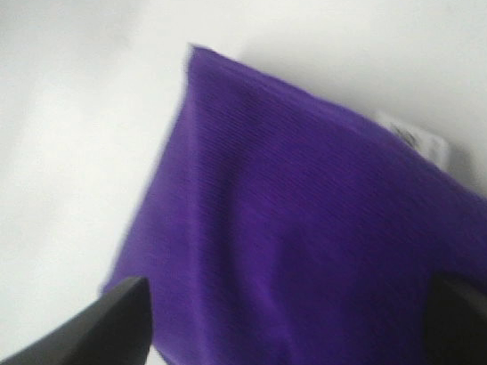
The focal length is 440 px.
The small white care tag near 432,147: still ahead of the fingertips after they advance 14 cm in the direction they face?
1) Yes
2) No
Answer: 2)
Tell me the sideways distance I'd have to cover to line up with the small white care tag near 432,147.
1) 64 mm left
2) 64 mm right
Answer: 2)
